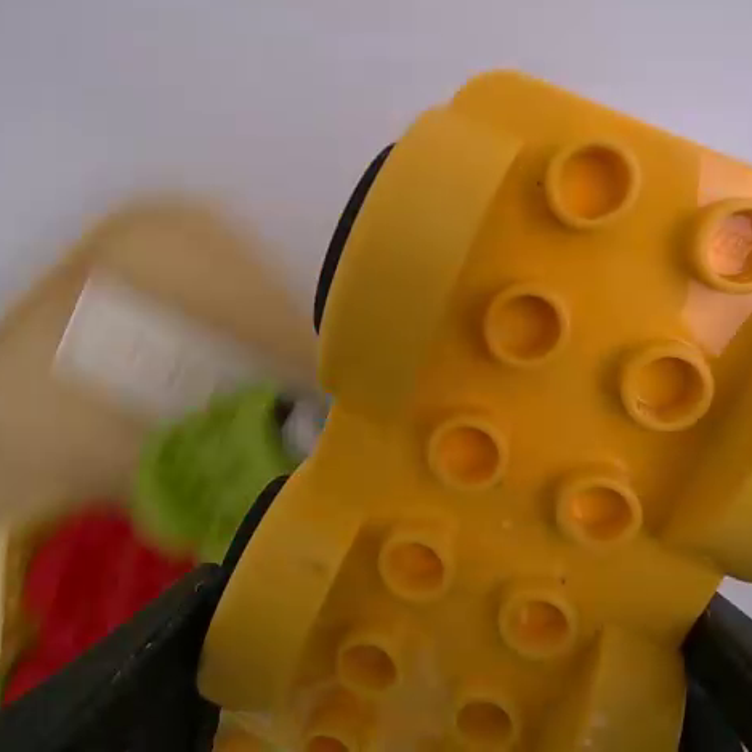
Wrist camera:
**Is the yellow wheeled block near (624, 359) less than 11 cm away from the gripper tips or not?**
yes

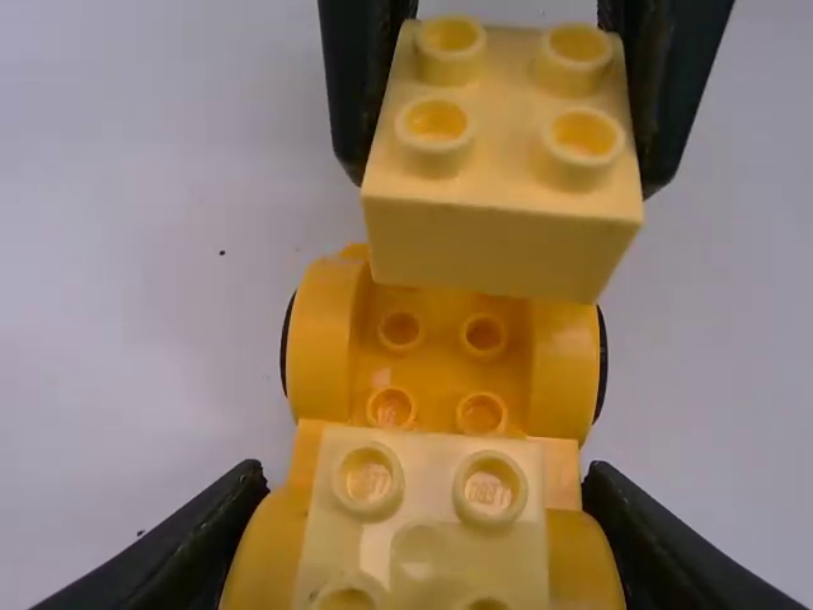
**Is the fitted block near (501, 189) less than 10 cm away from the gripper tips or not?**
yes

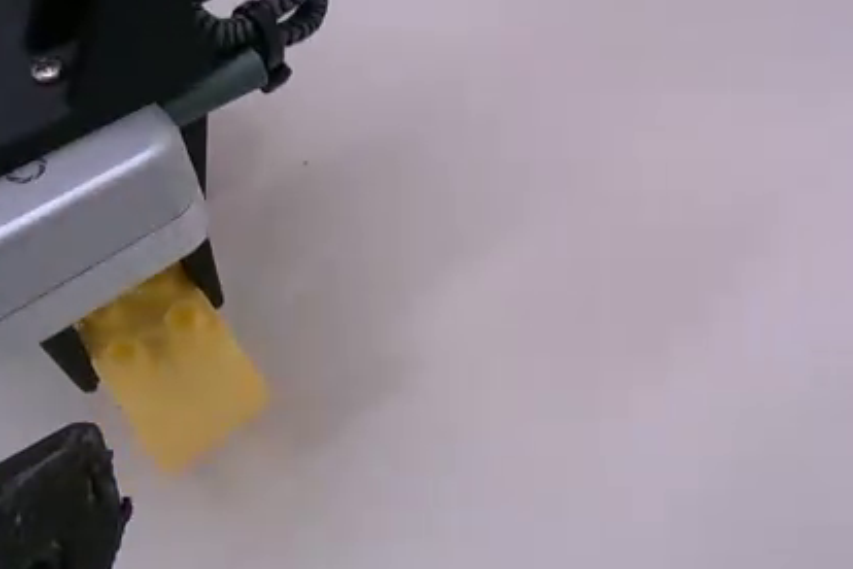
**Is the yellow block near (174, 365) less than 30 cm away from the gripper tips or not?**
yes

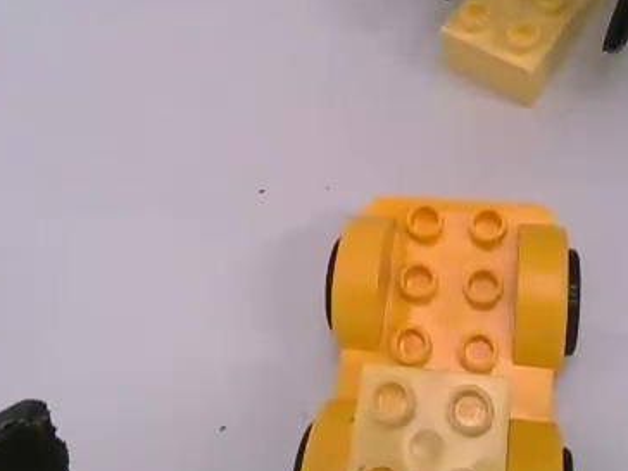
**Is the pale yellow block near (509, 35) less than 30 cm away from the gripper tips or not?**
yes

